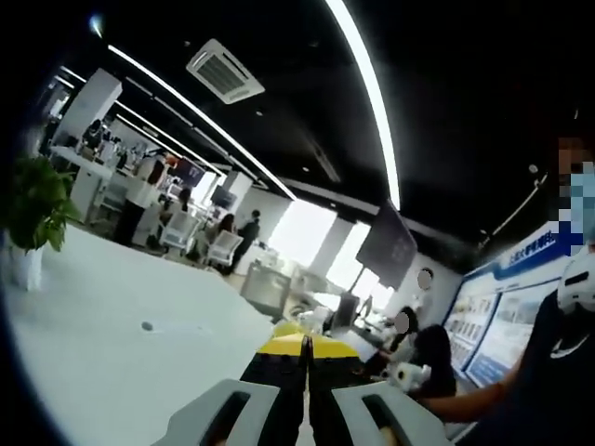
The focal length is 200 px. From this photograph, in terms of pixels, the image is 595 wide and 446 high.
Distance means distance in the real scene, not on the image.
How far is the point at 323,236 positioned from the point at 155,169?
4.348m

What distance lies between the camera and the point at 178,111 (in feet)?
10.151

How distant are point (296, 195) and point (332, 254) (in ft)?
6.971

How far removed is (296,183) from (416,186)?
3058 mm

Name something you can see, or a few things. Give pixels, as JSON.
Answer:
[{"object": "person", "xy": [548, 344]}, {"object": "plant", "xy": [37, 210]}]

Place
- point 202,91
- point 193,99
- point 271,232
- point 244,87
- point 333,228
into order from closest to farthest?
1. point 244,87
2. point 202,91
3. point 193,99
4. point 333,228
5. point 271,232

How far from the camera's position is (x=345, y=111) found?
198.9 centimetres

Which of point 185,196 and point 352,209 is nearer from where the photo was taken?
point 185,196

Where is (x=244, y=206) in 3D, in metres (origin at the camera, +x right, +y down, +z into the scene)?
(-2.246, -1.276, 6.588)

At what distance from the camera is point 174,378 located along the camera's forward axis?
30.6cm

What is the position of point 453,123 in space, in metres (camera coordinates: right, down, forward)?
(1.411, -1.167, 1.245)

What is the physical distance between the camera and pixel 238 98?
1.815m

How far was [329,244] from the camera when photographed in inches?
206.76

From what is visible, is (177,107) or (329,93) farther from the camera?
(177,107)

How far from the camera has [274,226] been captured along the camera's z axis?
596.2 cm

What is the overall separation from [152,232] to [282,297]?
7.483 ft

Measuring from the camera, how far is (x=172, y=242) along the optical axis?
220.7 cm

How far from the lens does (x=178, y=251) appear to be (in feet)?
8.349
